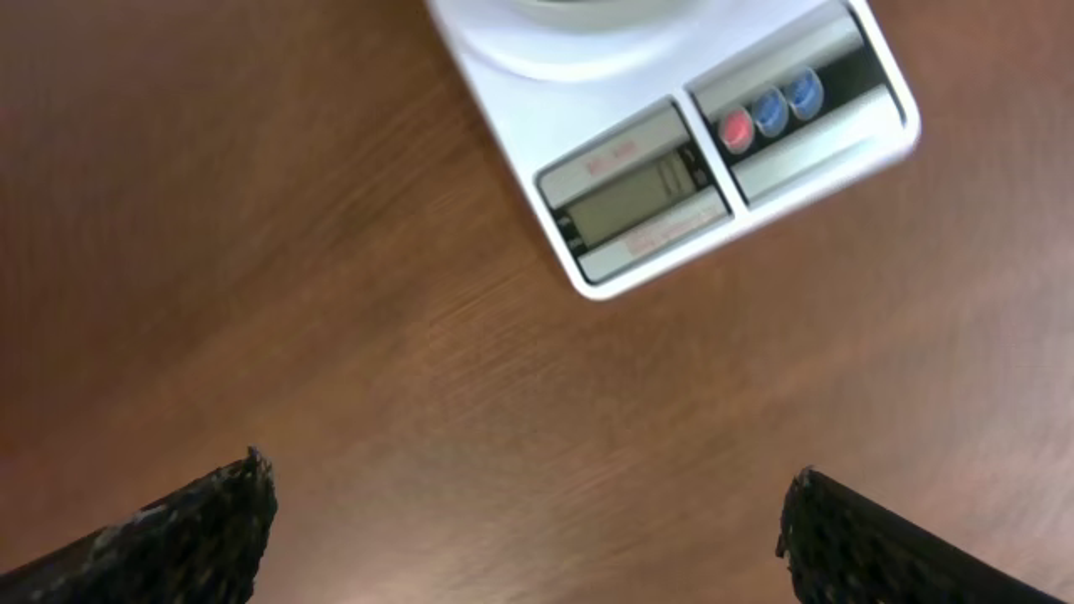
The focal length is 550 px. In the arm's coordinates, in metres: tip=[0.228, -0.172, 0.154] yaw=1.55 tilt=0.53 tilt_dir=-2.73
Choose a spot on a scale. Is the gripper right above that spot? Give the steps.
Scale: pixel (688, 114)
Spot straight below the gripper: (618, 384)
Offset right in the picture ≈ 0.030 m
Offset up in the picture ≈ 0.116 m
Picture right, in the arm's axes = (cos(yaw), sin(yaw)) = (cos(1.55), sin(1.55)) = (0.021, 1.000)
Picture up, in the arm's axes = (-sin(yaw), cos(yaw)) = (-1.000, 0.021)
Move = offset right × picture right + offset up × picture up = 0.030 × (0.021, 1.000) + 0.116 × (-1.000, 0.021) = (-0.115, 0.032) m
Target = tip + move = (0.228, -0.172) + (-0.115, 0.032) = (0.113, -0.140) m
Length of the move = √((-0.115)² + 0.032²) = 0.119 m
Lined up (within 0.02 m)? 0.119 ≥ 0.02, so no
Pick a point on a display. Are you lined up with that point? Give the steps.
Display: pixel (658, 185)
Spot straight below the gripper: (618, 384)
Offset right in the picture ≈ 0.017 m
Offset up in the picture ≈ 0.087 m
Picture right, in the arm's axes = (cos(yaw), sin(yaw)) = (cos(1.55), sin(1.55)) = (0.021, 1.000)
Picture up, in the arm's axes = (-sin(yaw), cos(yaw)) = (-1.000, 0.021)
Move = offset right × picture right + offset up × picture up = 0.017 × (0.021, 1.000) + 0.087 × (-1.000, 0.021) = (-0.087, 0.019) m
Target = tip + move = (0.228, -0.172) + (-0.087, 0.019) = (0.141, -0.153) m
Length of the move = √((-0.087)² + 0.019²) = 0.089 m
Lined up (within 0.02 m)? 0.089 ≥ 0.02, so no
